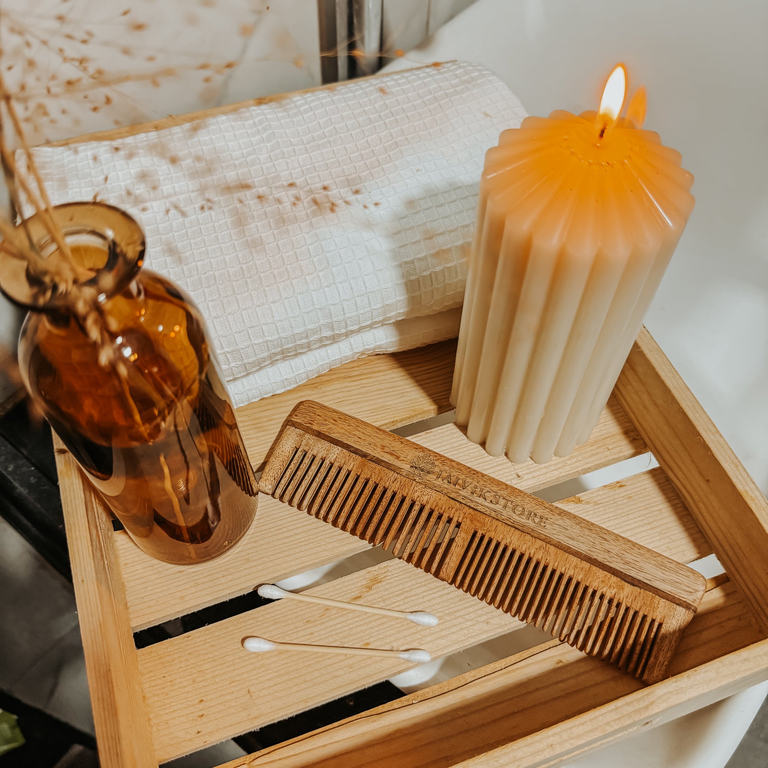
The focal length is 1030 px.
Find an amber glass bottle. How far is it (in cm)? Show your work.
Position in the image: (139, 396)
Opposite edges: (59, 206), (210, 559)
Apparent span = √((210 − 59)² + (559 − 206)²) = 384 px
Physical span ≈ 13.6 cm
Distance from the camera = focal length × physical span / apparent span = 1030 × 13.6 / 384 = 36.5 cm
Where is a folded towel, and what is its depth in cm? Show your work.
Position in the image: (311, 216)
Opposite edges: (54, 201), (476, 190)
Apparent span = √((476 − 54)² + (201 − 190)²) = 422 px
Physical span ≈ 18.9 cm
Distance from the camera = focal length × physical span / apparent span = 1030 × 18.9 / 422 = 46.1 cm
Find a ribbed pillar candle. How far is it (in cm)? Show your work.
Position in the image: (561, 272)
Opposite edges: (506, 453), (623, 69)
Apparent span = √((623 − 506)² + (453 − 69)²) = 401 px
Physical span ≈ 14.4 cm
Distance from the camera = focal length × physical span / apparent span = 1030 × 14.4 / 401 = 37.0 cm
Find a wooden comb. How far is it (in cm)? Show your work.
Position in the image: (486, 538)
Opposite edges: (280, 440), (682, 627)
Apparent span = √((682 − 280)² + (627 − 440)²) = 443 px
Physical span ≈ 18.2 cm
Distance from the camera = focal length × physical span / apparent span = 1030 × 18.2 / 443 = 42.3 cm
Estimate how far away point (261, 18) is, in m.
0.545
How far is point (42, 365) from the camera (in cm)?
34.6
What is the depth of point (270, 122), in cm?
48.8
